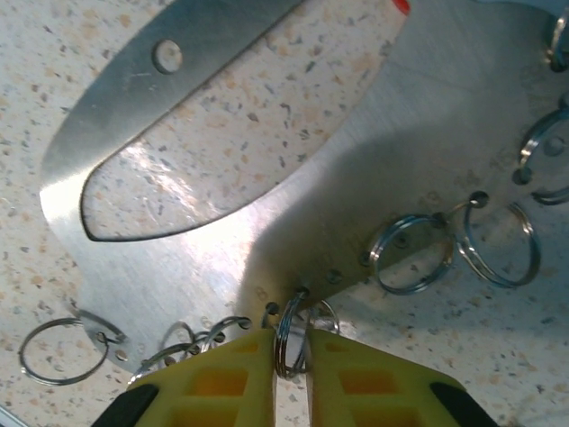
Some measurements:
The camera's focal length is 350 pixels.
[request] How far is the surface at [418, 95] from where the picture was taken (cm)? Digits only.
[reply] 8.4
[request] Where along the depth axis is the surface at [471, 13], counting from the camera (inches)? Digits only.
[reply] 3.1
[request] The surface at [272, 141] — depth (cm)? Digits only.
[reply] 9.1
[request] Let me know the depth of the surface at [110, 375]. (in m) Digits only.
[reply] 0.120
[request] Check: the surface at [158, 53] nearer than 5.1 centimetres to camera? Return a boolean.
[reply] false
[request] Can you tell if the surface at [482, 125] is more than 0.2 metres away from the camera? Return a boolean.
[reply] false
